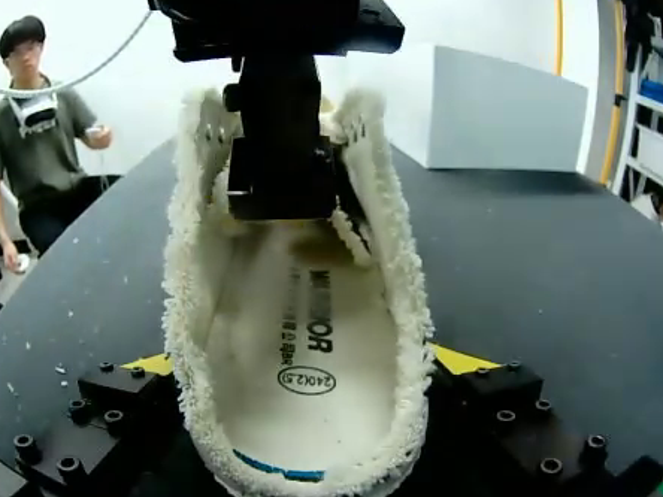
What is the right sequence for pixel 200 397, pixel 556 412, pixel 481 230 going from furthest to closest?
pixel 481 230 > pixel 556 412 > pixel 200 397

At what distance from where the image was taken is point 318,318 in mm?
114

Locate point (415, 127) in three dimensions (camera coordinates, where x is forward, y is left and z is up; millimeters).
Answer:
(348, -102, 143)

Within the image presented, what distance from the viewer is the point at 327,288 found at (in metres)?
0.125

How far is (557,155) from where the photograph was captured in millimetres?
357

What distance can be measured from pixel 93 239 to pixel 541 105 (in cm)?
51.4

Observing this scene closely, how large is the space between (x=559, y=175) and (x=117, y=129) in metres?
1.717

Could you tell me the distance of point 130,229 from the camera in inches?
8.76

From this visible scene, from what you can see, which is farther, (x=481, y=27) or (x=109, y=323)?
(x=481, y=27)

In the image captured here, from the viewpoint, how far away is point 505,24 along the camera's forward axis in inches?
45.31

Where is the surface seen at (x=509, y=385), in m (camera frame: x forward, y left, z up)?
(0.067, -0.047, -0.036)

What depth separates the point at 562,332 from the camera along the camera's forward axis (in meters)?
0.131

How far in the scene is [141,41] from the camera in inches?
40.60

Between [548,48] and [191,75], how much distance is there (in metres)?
1.865

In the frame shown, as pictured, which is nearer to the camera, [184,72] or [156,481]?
[156,481]

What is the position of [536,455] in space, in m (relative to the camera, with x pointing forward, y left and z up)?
(0.045, -0.044, -0.044)

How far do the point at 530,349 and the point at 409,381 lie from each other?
8.8cm

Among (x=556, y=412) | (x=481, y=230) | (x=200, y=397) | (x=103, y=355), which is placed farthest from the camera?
(x=481, y=230)

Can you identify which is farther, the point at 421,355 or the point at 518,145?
the point at 518,145

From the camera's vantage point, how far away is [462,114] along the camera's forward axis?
1.011ft

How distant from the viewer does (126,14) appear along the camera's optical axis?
93.3 cm

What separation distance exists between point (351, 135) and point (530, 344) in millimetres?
128

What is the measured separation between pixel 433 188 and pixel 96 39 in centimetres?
170.0
